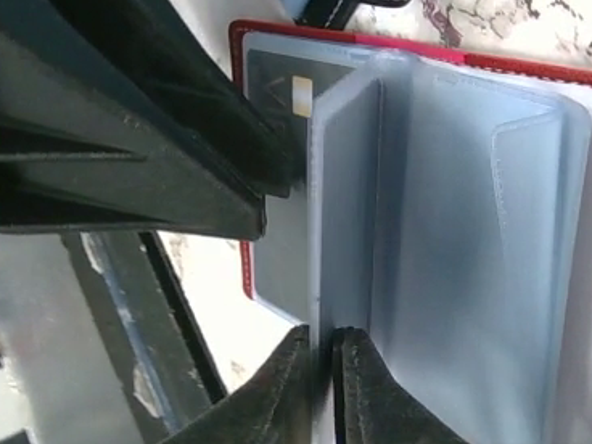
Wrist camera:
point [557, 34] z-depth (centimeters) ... 13.0
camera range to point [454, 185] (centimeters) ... 14.5
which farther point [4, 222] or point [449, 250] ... point [4, 222]
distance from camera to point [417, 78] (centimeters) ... 15.0
